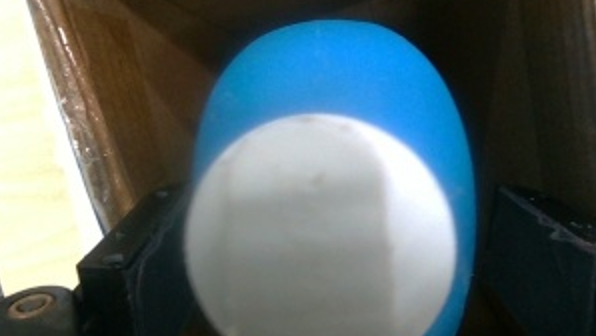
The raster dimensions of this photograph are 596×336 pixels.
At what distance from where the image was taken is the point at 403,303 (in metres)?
0.07

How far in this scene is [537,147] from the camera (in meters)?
0.09

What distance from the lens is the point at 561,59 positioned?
0.08m

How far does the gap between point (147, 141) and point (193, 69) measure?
1.92 inches

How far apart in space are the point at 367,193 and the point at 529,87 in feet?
0.20

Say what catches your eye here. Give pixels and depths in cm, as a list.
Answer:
- blue cup [339, 211]: 6.5 cm

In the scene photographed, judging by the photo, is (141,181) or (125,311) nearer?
(125,311)

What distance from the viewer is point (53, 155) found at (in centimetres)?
28.4

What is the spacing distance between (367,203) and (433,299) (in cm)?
1.9

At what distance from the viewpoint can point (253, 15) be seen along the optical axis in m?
0.18

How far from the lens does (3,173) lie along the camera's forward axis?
0.29 m

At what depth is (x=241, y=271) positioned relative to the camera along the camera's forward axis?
0.223 ft

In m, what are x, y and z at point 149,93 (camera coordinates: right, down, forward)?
(-0.038, -0.019, 0.111)

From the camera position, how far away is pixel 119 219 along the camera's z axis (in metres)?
0.08

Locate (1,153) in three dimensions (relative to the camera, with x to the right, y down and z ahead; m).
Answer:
(-0.199, -0.010, 0.292)

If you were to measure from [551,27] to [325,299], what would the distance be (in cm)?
6.9

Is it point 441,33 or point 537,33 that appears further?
point 441,33

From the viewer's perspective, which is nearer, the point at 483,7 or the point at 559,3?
the point at 559,3
